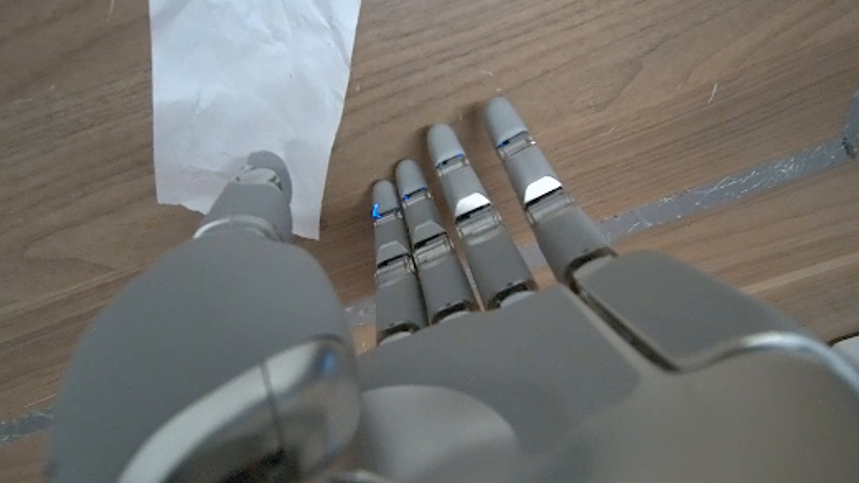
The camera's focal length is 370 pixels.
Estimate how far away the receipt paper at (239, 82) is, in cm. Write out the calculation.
Real span: about 8.1 cm
Edge pixels: (152, 82), (348, 82)
Apparent span = 348 - 152 = 196 px
Distance = focal length * real span / apparent span = 370 * 8.1 / 196 = 15.3 cm
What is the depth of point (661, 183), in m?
0.219
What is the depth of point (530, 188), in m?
0.117
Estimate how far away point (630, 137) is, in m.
0.201
